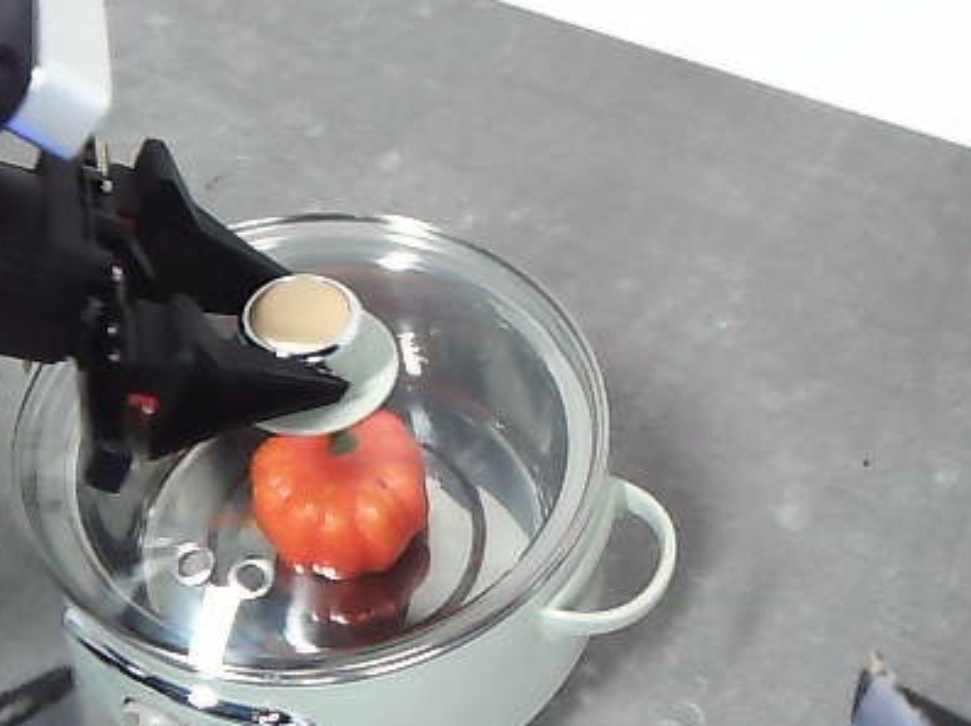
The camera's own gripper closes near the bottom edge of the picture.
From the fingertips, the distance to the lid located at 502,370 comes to 15.5 in.
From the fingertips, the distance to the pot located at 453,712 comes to 12.0 in.
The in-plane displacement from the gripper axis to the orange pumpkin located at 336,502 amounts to 2.2 in to the left and 4.0 in down.
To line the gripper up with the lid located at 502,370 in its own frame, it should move 0.6 in to the right and 2.6 in down.
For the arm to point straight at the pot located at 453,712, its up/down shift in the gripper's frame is 6.5 in down.
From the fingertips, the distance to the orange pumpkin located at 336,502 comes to 13.2 in.
